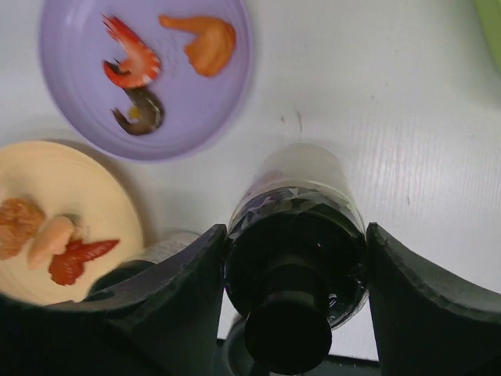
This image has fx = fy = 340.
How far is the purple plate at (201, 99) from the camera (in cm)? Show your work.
Actual span ≈ 18.9 cm
Edge pixels: (45, 80), (248, 80)
Span in pixels = 248 − 45 = 203 px
Depth = focal length × actual span / span in pixels = 340 × 18.9 / 203 = 31.7 cm
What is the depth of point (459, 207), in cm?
31.6
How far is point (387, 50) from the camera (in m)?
0.304
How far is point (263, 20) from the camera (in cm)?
30.9
